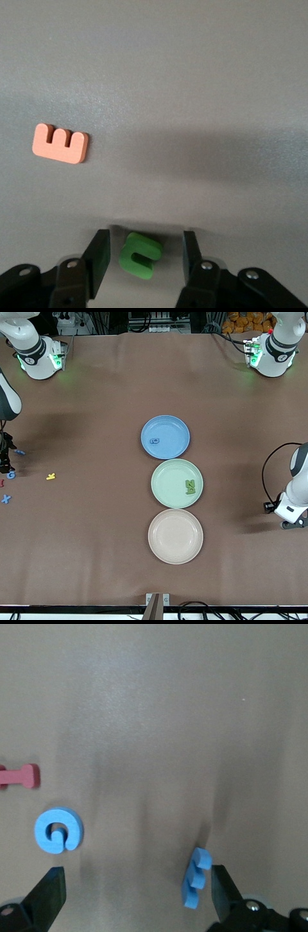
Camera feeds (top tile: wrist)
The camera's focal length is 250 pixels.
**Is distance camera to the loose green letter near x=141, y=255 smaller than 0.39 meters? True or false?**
True

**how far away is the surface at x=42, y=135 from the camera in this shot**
About 0.156 meters

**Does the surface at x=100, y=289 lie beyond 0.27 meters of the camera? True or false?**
False

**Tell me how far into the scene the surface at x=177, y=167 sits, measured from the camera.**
About 0.158 meters

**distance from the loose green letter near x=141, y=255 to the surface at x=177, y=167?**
About 0.063 meters

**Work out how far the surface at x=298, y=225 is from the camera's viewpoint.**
About 0.156 meters

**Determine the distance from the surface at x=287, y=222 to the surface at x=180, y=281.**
About 0.080 meters

